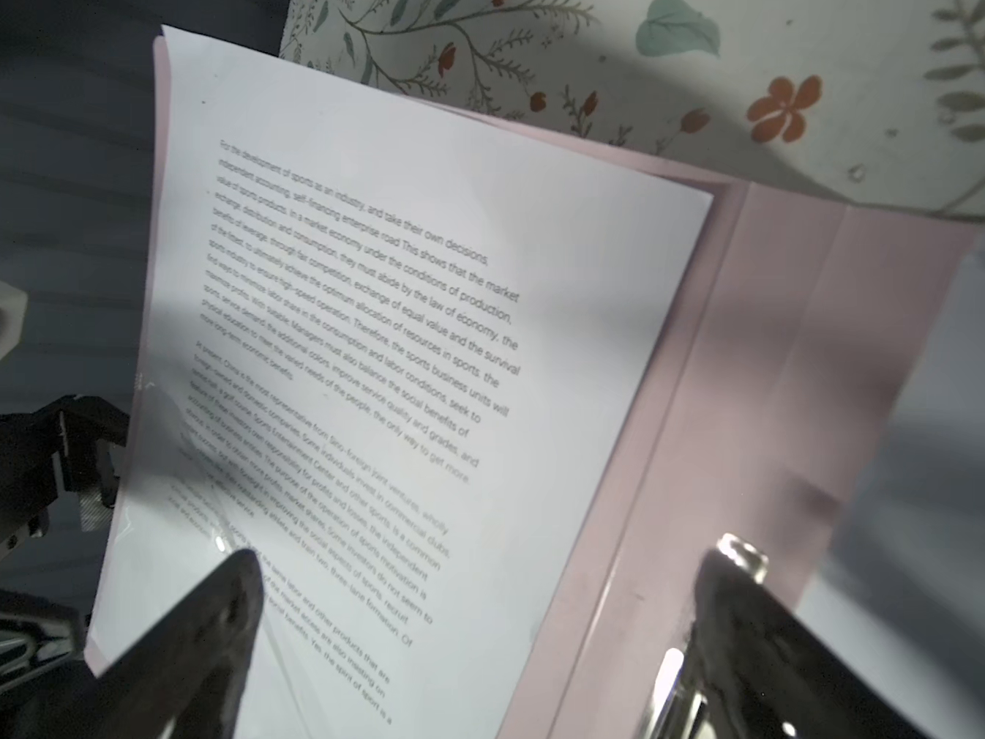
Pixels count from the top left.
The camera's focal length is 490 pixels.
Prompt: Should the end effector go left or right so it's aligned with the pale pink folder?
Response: right

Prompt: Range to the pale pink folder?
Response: approx. 0.111 metres

